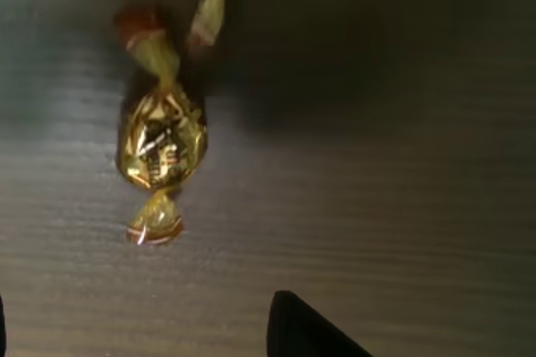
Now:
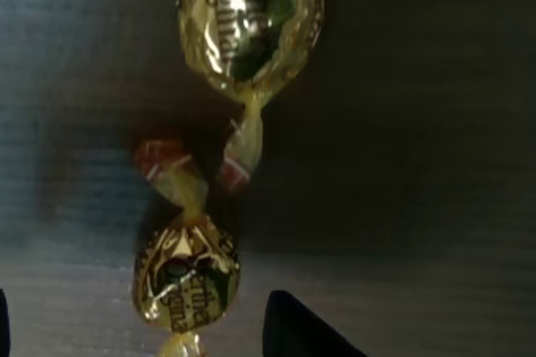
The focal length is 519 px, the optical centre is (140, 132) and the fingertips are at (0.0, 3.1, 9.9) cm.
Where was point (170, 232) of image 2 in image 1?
[148, 99]
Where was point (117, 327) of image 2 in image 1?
[104, 200]
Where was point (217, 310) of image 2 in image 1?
[187, 166]
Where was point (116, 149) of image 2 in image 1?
[101, 31]
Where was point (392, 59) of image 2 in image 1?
out of view
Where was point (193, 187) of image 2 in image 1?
[167, 58]
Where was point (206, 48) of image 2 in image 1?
out of view
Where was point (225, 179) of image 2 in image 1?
[193, 46]
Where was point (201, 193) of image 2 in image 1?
[174, 64]
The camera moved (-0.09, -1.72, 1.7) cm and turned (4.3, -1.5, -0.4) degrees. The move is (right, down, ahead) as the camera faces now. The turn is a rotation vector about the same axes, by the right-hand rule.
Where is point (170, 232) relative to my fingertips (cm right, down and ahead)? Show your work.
Match in image 1: (148, 99)
Lens distortion: small
Corrected for the turn = (148, 99) rotated by (-4.3, 1.5, 0.4) degrees = (162, 138)
Disparity in y = 138 − 232 = -94 px
Pixels from centre = 138 − 132 = 6 px
Depth = (focal length × move down − pixels from centre × move ahead) / disparity = (519 × (-1.72) − 6 × 1.7) / (-94) = (-892.68 − 10.2) / (-94) = -902.88 / (-94) = 9.6 cm
Right of the camera = (x − centre x) × depth / focal length = (170 − 140) × 9.6 / 519 = 0.6 cm
Down from the camera = (y − centre y) × depth / focal length = (232 − 132) × 9.6 / 519 = 1.8 cm
From the fingertips = (right, down, depth) − fingertips = (0.6, 1.8, 9.6) − (0.0, 3.1, 9.9) = (0.6, -1.3, -0.3) cm
Would the fingertips close on that exact spot? maybe
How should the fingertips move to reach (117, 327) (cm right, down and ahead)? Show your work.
Match in image 1: (104, 200)
Lens distortion: small
Corrected for the turn = (104, 200) rotated by (-4.3, 1.5, 0.4) degrees = (117, 240)
Disparity in y = 240 − 327 = -87 px
Pixels from centre = 240 − 132 = 108 px
Depth = (focal length × move down − pixels from centre × move ahead) / disparity = (519 × (-1.72) − 108 × 1.7) / (-87) = (-892.68 − 183.6) / (-87) = -1076.28 / (-87) = 12.4 cm
Right of the camera = (x − centre x) × depth / focal length = (117 − 140) × 12.4 / 519 = -0.5 cm
Down from the camera = (y − centre y) × depth / focal length = (327 − 132) × 12.4 / 519 = 4.7 cm
From the fingertips = (right, down, depth) − fingertips = (-0.5, 4.7, 12.4) − (0.0, 3.1, 9.9) = (-0.5, 1.6, 2.5) cm
Would the fingertips close on that exact spot? no
